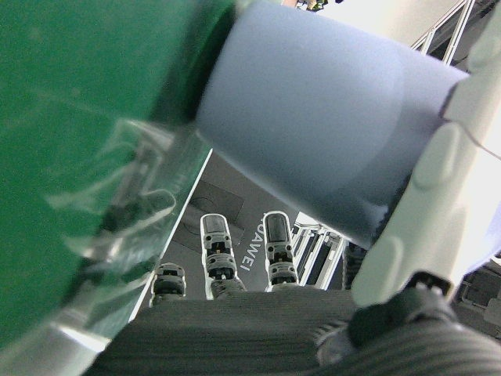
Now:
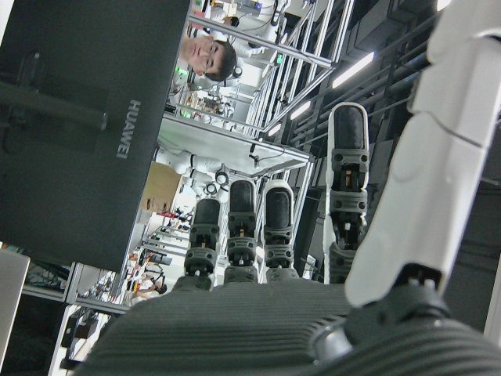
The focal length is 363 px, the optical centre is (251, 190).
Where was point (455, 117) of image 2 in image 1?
moved
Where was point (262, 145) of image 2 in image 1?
hidden
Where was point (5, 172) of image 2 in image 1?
hidden
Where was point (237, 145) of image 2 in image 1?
hidden
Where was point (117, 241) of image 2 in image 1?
hidden
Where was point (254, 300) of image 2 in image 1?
on the gripper
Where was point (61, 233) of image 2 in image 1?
hidden
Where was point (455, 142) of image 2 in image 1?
moved
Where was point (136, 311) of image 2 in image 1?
on the gripper
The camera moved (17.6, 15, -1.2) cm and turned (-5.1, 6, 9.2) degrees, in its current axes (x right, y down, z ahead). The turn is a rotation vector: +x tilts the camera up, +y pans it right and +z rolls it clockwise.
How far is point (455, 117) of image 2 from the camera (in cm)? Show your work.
Same point in image 1: it moved, so can't triangulate
Depth by eye ~ 7.8 cm
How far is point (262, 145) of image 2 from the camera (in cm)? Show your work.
Same point in image 1: hidden, so can't triangulate
Depth by eye ~ 228.6 cm
